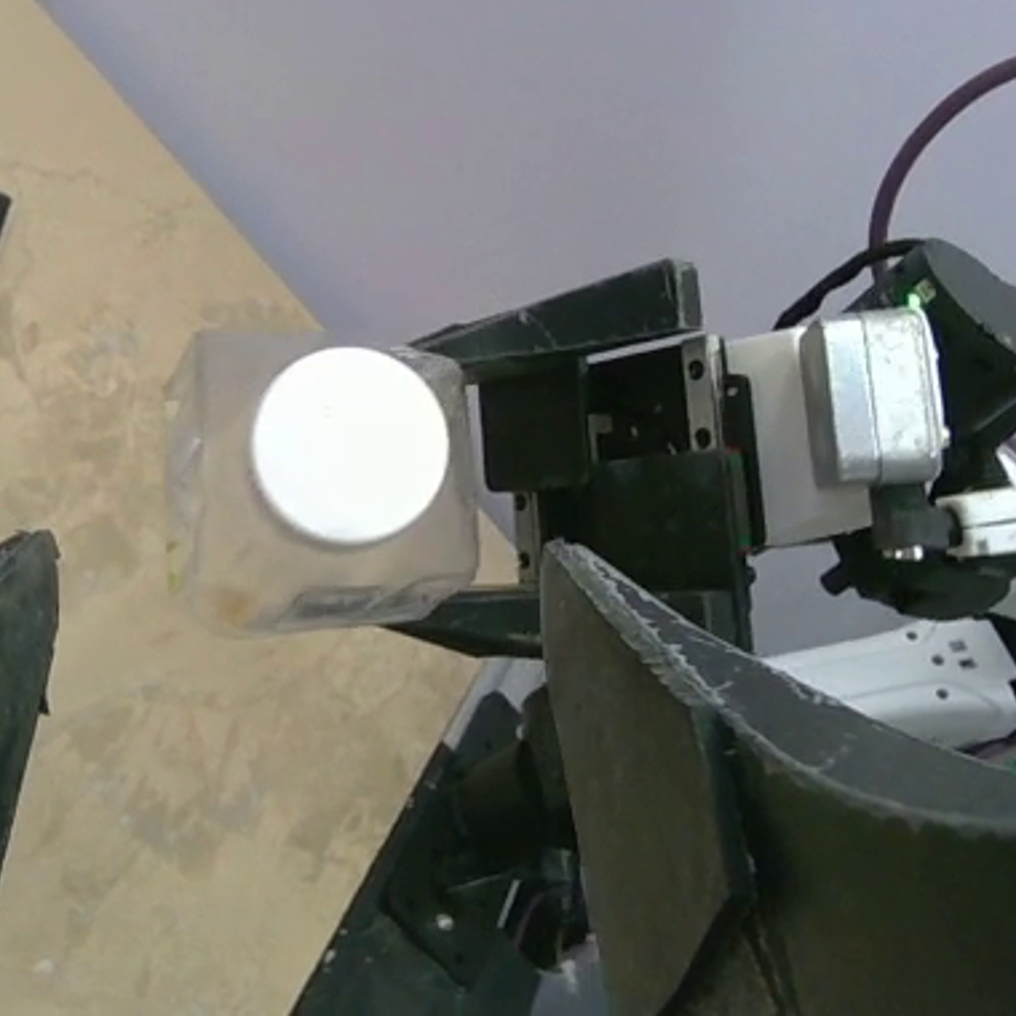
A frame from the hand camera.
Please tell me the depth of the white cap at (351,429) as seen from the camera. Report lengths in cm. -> Maybe 20.3 cm.
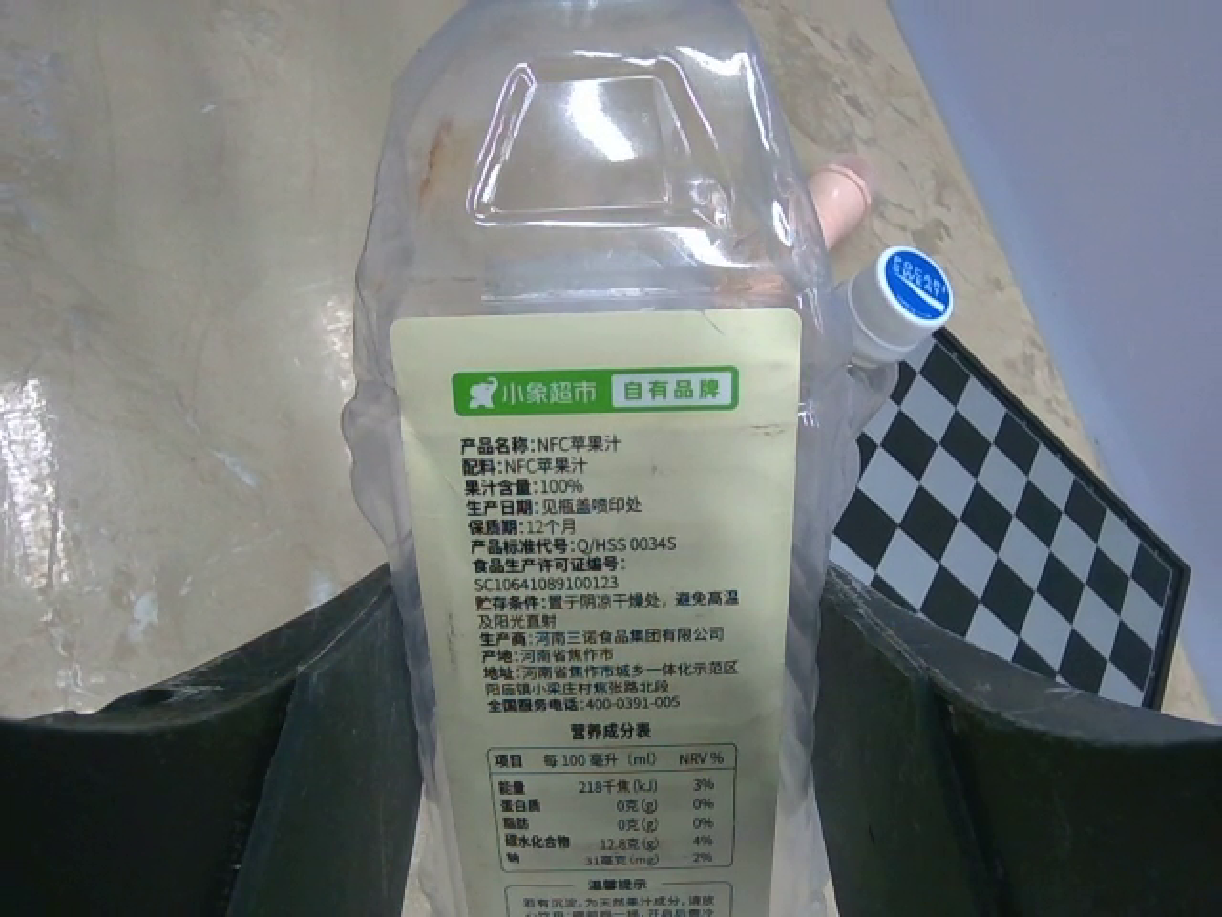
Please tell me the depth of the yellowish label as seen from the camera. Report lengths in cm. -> Maybe 9.5 cm.
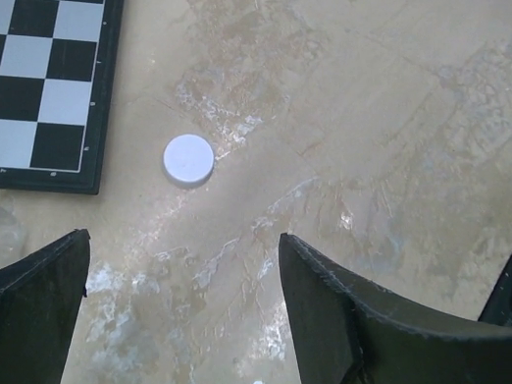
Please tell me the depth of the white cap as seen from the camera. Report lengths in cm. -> Maybe 29.1 cm.
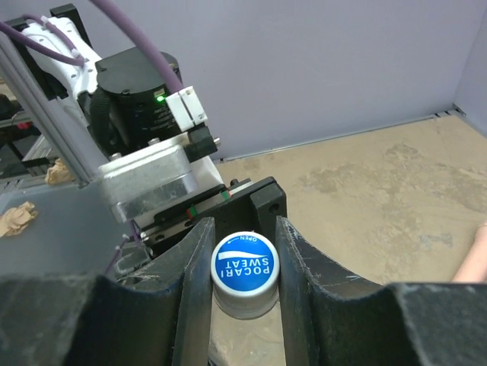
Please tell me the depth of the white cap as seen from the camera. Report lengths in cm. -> Maybe 11.9 cm.
